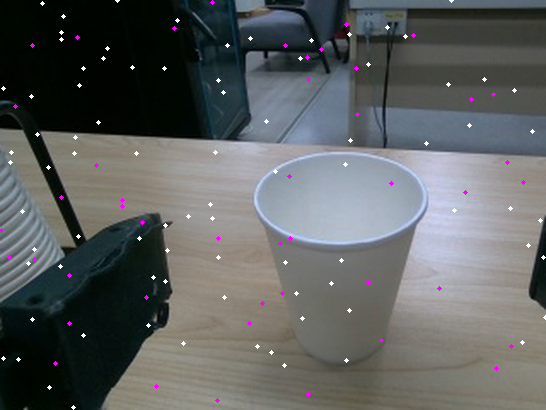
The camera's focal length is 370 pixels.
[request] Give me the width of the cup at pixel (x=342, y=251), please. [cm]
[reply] Roughly 6.2cm.
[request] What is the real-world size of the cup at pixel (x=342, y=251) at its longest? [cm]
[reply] Roughly 10.2cm.
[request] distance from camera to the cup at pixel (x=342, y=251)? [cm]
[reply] Roughly 13.7cm.
